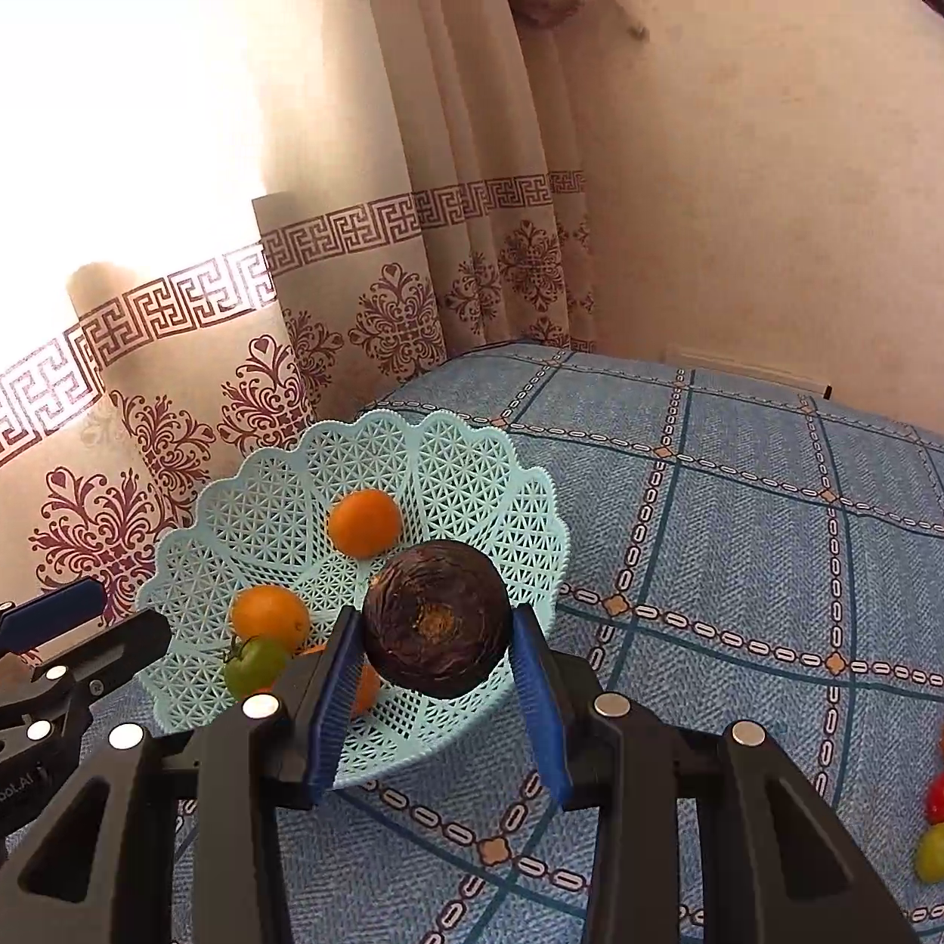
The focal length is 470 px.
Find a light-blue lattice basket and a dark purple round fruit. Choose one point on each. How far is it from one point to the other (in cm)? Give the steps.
Light-blue lattice basket: pixel (459, 482), depth ~ 26.4 cm
Dark purple round fruit: pixel (438, 612), depth ~ 11.3 cm
Difference across the image ~ 3.9 cm
Depth difference = 26.4 - 11.3 = 15.1 cm
Distance = sqrt(difference across the image**2 + depth difference**2) = sqrt(3.9**2 + 15.1**2) = 15.6 cm
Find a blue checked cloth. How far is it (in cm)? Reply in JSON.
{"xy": [820, 571], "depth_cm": 19.4}
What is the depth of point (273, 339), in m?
0.32
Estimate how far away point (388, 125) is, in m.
0.35
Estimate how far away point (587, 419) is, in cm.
33.5
